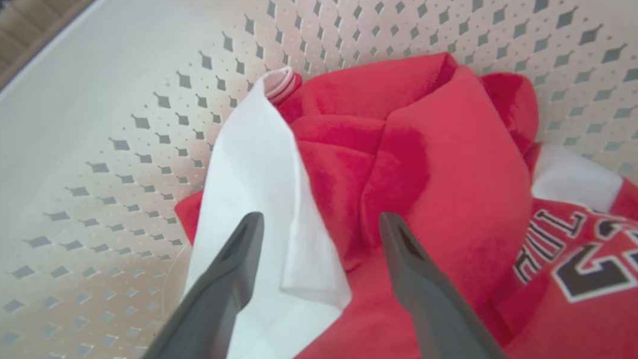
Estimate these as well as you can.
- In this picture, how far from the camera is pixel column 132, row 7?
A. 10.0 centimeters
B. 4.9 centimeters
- A
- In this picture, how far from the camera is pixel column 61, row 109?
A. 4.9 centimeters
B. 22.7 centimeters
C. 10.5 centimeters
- C
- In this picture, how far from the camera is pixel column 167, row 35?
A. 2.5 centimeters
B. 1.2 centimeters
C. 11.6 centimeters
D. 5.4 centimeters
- C
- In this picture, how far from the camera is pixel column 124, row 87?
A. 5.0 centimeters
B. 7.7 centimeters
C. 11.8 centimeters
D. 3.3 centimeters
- C
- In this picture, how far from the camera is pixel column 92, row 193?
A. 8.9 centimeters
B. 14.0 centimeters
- B
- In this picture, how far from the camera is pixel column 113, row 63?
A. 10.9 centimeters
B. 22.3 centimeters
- A
